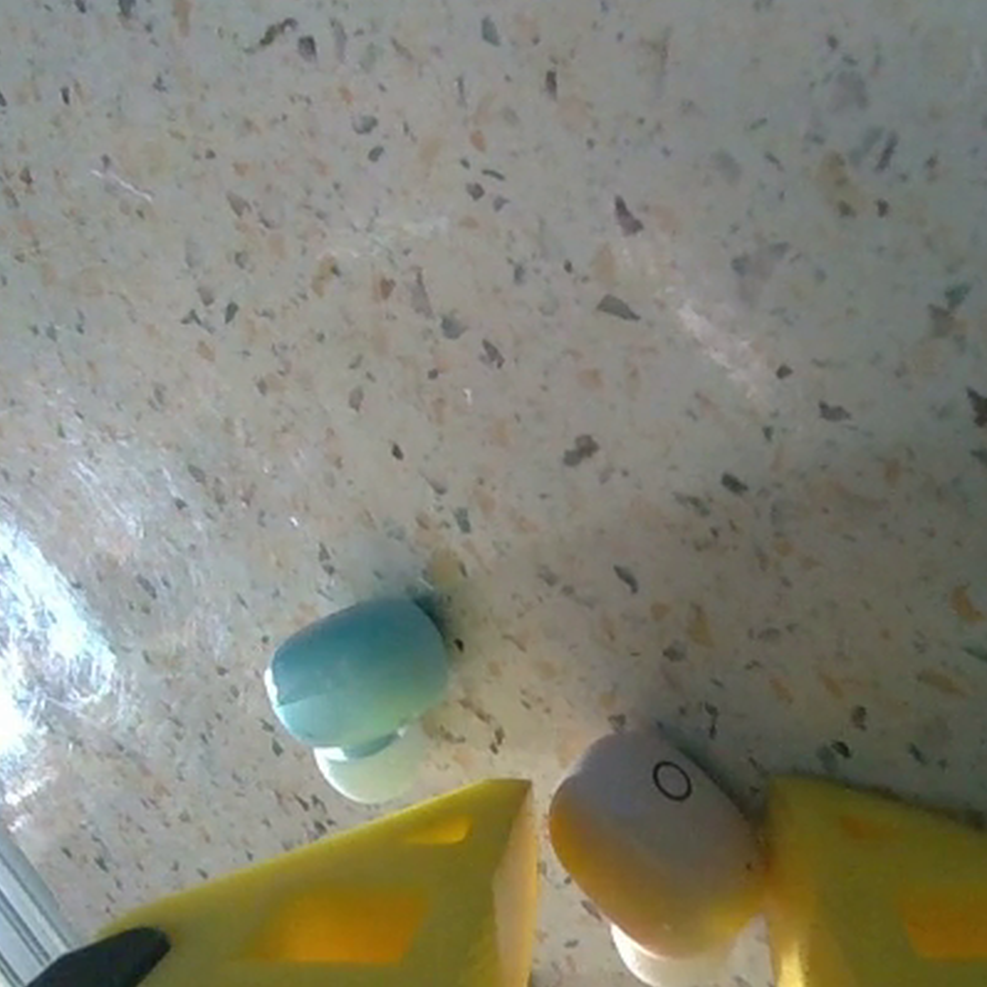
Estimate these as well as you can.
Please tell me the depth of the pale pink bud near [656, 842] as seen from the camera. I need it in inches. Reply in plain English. From the lens, the pale pink bud near [656, 842] is about 3.5 in away.
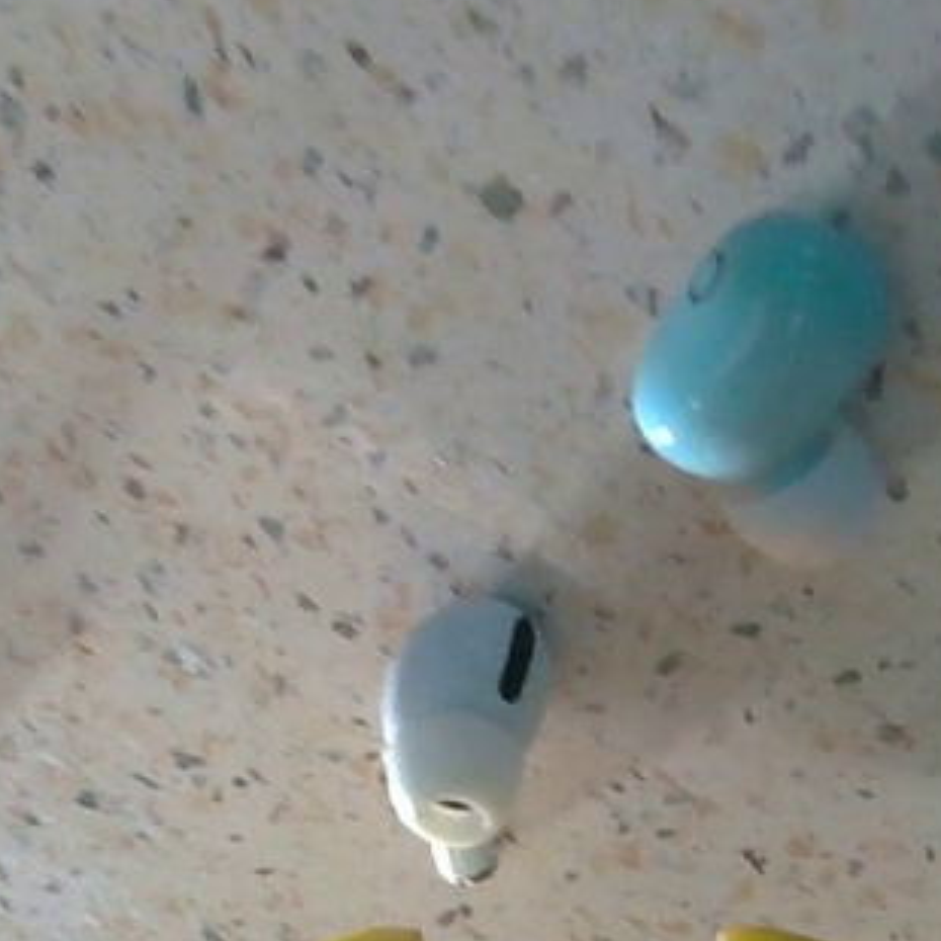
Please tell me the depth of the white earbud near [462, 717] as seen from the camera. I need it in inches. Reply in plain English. From the lens, the white earbud near [462, 717] is about 4.3 in away.
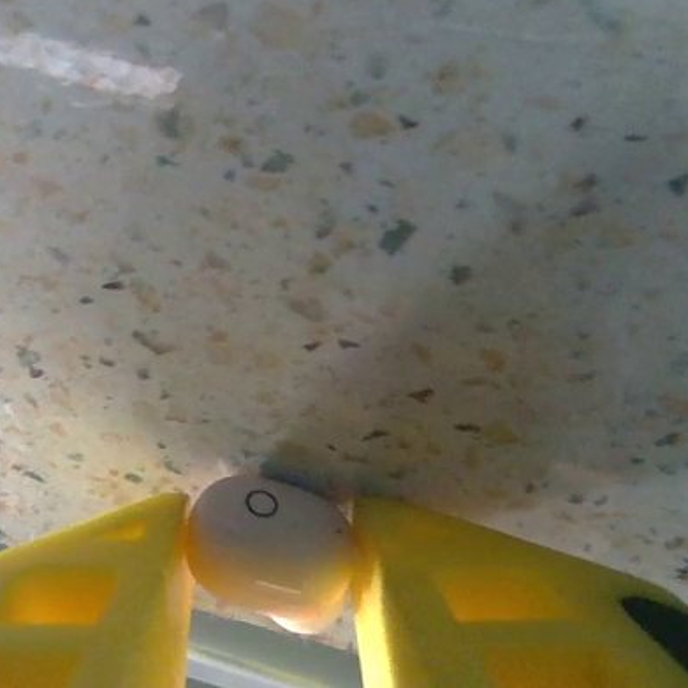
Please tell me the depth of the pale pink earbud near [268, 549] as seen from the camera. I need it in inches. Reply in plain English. From the lens, the pale pink earbud near [268, 549] is about 3.2 in away.
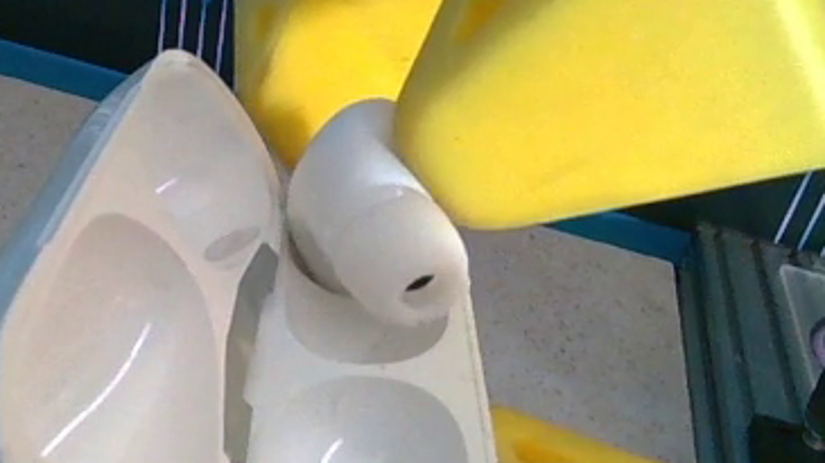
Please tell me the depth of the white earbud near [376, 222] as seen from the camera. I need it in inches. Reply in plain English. From the lens, the white earbud near [376, 222] is about 3.1 in away.
